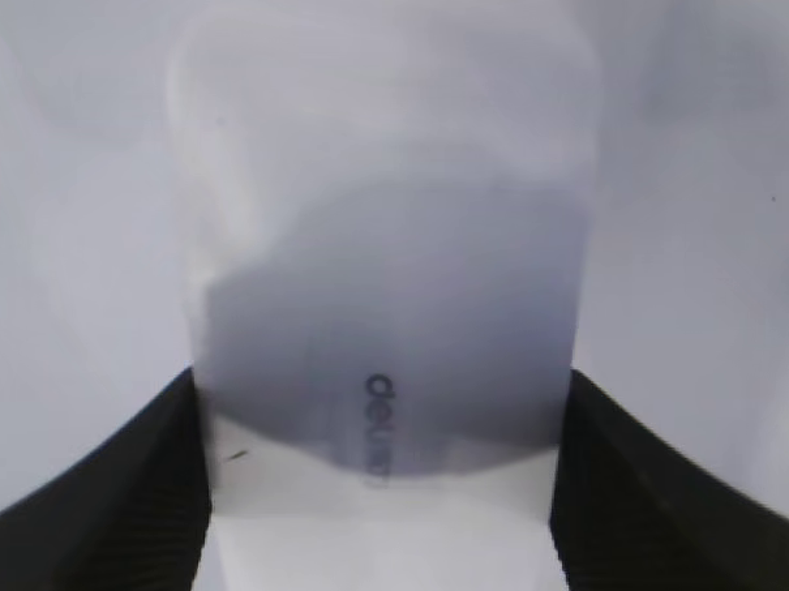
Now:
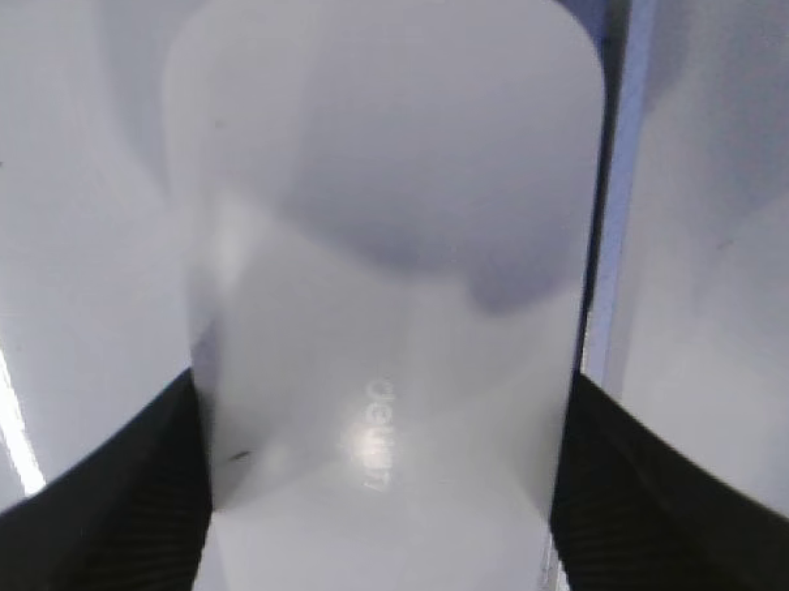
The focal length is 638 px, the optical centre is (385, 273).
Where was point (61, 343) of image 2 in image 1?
[198, 231]
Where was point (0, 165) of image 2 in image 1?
[191, 139]
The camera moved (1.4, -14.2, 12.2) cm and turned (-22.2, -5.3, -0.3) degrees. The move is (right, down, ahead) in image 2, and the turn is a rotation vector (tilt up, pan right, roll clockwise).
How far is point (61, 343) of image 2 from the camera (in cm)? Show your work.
Same point in image 1: (198, 231)
Lens distortion: small
With the camera's turn undone = (198, 231) rotated by (22.2, 5.3, 0.3) degrees = (246, -34)
Shift in y = -34 − 343 = -377 px
Pixels from centre = -34 − 273 = -307 px
Depth = (focal length × move down − pixels from centre × move ahead) / shift = (638 × (-14.2) − (-307) × 12.2) / (-377) = (-9059.6 − (-3745.4)) / (-377) = -5314.2 / (-377) = 14.1 cm
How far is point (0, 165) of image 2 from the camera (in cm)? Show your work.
Same point in image 1: (191, 139)
Lens distortion: small
With the camera's turn undone = (191, 139) rotated by (22.2, 5.3, 0.3) degrees = (228, -151)
Shift in y = -151 − 165 = -316 px
Pixels from centre = -151 − 273 = -424 px
Depth = (focal length × move down − pixels from centre × move ahead) / shift = (638 × (-14.2) − (-424) × 12.2) / (-316) = (-9059.6 − (-5172.8)) / (-316) = -3886.8 / (-316) = 12.3 cm
